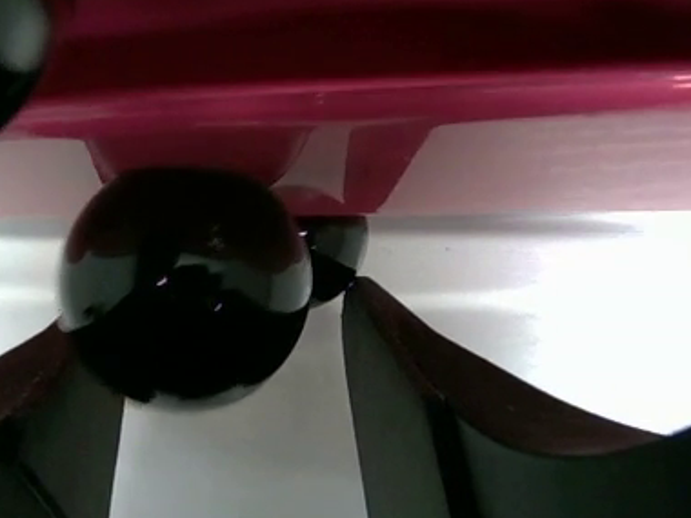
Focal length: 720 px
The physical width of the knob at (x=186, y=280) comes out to 2.9 centimetres.
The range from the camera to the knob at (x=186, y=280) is 7.6 centimetres.
